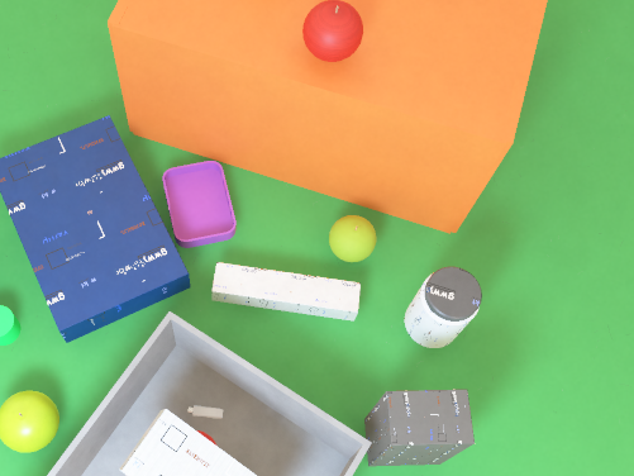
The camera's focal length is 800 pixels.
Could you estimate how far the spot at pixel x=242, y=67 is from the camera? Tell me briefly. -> 1006 mm from the camera.
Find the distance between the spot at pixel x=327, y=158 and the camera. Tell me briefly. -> That's 1141 mm.
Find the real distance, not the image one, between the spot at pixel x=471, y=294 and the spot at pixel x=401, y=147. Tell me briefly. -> Close to 211 mm.
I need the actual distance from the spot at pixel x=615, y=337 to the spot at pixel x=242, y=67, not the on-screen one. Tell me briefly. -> It comes to 660 mm.
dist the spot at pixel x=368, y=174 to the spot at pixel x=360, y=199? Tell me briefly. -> approx 79 mm
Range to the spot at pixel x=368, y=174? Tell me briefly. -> 1145 mm.
